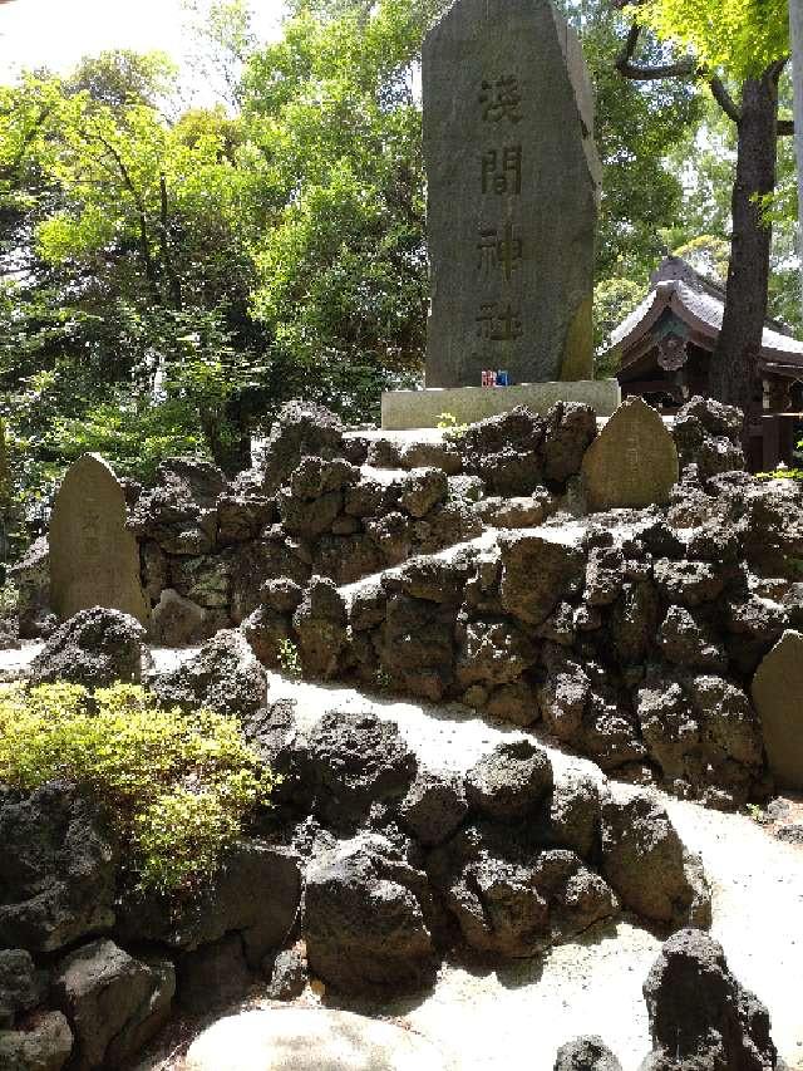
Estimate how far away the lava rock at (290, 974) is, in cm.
382.0
